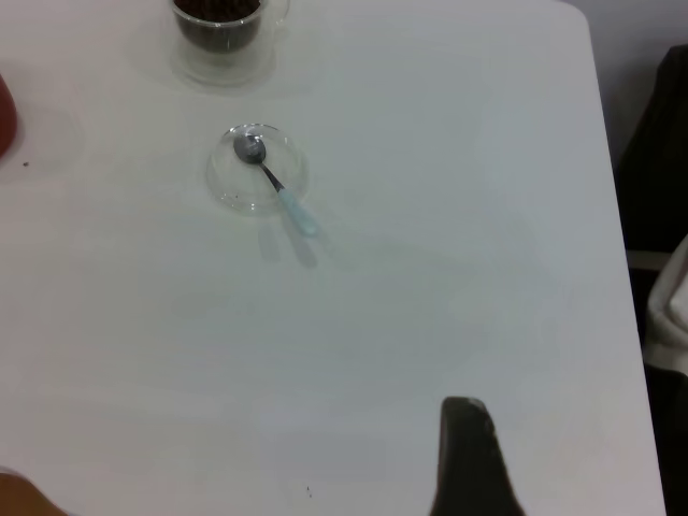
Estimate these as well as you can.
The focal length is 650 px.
please estimate depth for the cup lid at pixel (242,188)
Answer in cm. Return JSON.
=> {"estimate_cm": 55.8}
distance from the cup lid at pixel (242,188) to the blue spoon at pixel (278,188) in cm? Return JSON.
=> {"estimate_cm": 3.1}
Can you tell if the surface at (427,469) is closer to the camera than the blue spoon at pixel (278,188)? Return JSON.
=> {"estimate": true}
What is the depth value of the surface at (463,464) in cm? Return JSON.
=> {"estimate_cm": 9.8}
